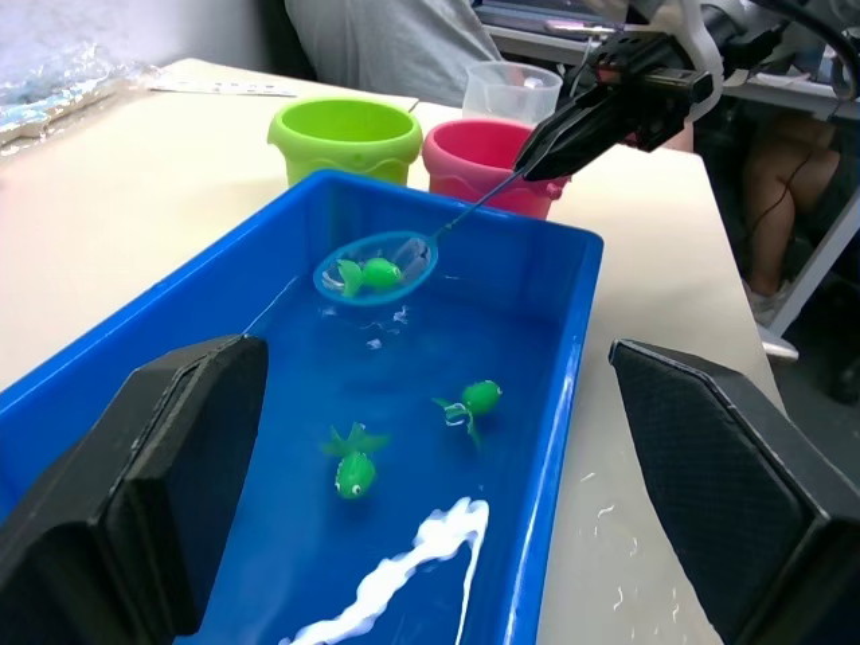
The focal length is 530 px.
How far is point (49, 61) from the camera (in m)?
0.594
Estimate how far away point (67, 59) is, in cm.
60.7
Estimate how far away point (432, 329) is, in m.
0.317
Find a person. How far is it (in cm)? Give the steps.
Position in the image: (391, 40)
Edge pixels: (305, 53), (500, 53)
Apparent span = 500 - 305 = 195 px
Physical span ≈ 33.3 cm
Depth = focal length × physical span / apparent span = 530 × 33.3 / 195 = 90.5 cm
